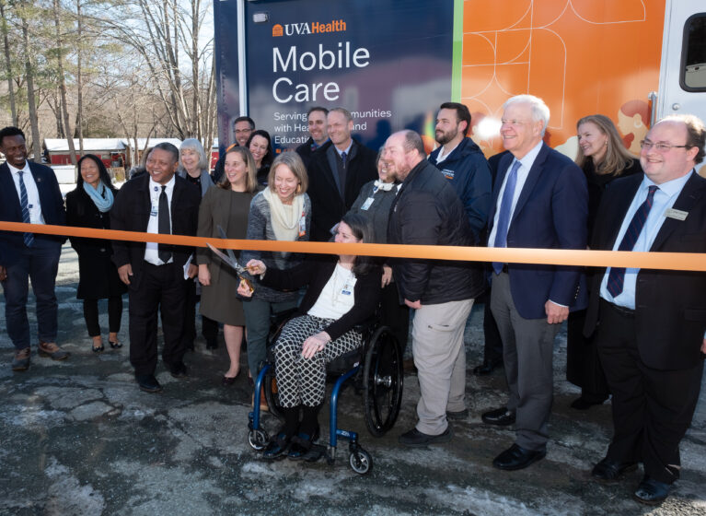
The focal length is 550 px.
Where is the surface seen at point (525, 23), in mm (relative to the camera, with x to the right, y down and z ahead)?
(1366, -1859, 4363)

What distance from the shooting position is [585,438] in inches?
136

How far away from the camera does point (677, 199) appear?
2.55 metres

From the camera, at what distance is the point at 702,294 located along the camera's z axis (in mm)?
2551

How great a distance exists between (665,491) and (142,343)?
3503 mm

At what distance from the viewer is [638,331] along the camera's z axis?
8.81 ft

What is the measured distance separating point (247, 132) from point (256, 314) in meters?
2.14

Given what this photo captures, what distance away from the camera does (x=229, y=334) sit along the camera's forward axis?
14.1 ft

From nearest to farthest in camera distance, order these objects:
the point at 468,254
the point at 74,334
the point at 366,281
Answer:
the point at 468,254 → the point at 366,281 → the point at 74,334

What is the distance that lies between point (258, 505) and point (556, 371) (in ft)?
9.44

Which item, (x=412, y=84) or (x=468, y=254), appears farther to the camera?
(x=412, y=84)

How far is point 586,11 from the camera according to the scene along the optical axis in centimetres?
418

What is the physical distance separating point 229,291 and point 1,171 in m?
2.18

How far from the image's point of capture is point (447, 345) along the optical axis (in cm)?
322

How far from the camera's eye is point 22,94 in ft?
92.5

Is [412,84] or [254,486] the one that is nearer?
[254,486]

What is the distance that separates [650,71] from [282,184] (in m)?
2.88

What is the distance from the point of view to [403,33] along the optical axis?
4711mm

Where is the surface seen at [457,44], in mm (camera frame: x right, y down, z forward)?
(872, -1771, 4570)

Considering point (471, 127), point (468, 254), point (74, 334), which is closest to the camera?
point (468, 254)

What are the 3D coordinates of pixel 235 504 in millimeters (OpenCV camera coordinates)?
(-588, 1229, 2744)

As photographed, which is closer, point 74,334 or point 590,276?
point 590,276

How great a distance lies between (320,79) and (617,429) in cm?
372
